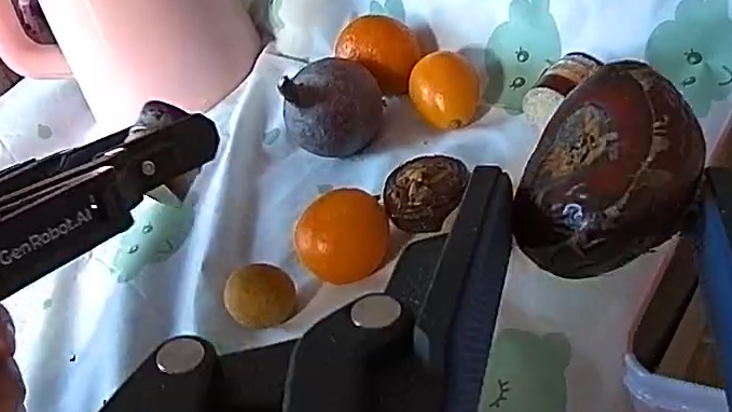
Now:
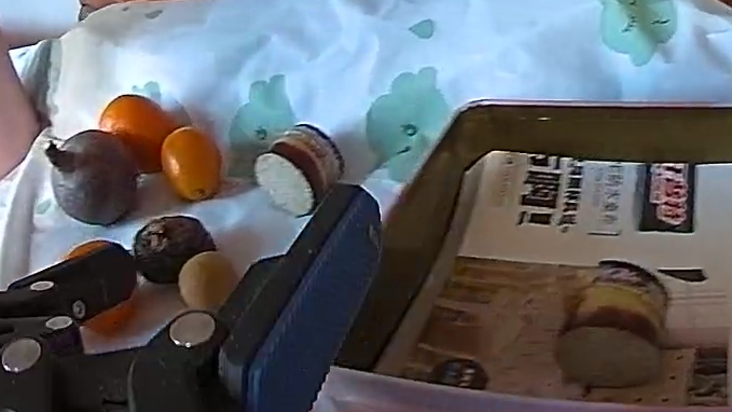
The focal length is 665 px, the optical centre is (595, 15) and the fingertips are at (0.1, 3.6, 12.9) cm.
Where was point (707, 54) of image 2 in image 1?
out of view
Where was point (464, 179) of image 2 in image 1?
out of view
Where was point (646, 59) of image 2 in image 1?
out of view
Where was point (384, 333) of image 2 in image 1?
[678, 302]
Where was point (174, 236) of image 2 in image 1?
[434, 184]
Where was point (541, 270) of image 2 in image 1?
out of view
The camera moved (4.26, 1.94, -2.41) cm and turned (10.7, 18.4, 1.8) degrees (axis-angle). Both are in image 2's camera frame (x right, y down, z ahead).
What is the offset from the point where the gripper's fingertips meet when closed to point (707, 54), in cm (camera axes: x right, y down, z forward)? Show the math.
Same point in image 1: out of view, so can't triangulate
Depth by eye ≈ 30.5 cm
Right of the camera = (x - centre x) × depth / focal length = (707 - 595) × 30.5 / 665 = 5.1 cm
Down from the camera = (y - centre y) × depth / focal length = (54 - 15) × 30.5 / 665 = 1.8 cm
From the fingertips = (right, down, depth) - fingertips = (5.1, 1.8, 30.5) - (0.1, 3.6, 12.9) = (5.0, -1.8, 17.6) cm
If I closed now, would that point be between the fingertips? no
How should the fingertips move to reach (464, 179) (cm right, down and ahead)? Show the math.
Same point in image 1: out of view, so can't triangulate
Depth by eye ≈ 28.4 cm
Right of the camera ≈ -5.8 cm
Down from the camera ≈ 7.3 cm
From the fingertips = (right, down, depth) - fingertips = (-5.8, 7.3, 28.4) - (0.1, 3.6, 12.9) = (-5.9, 3.7, 15.5) cm
If I closed now, would that point be between the fingertips? no
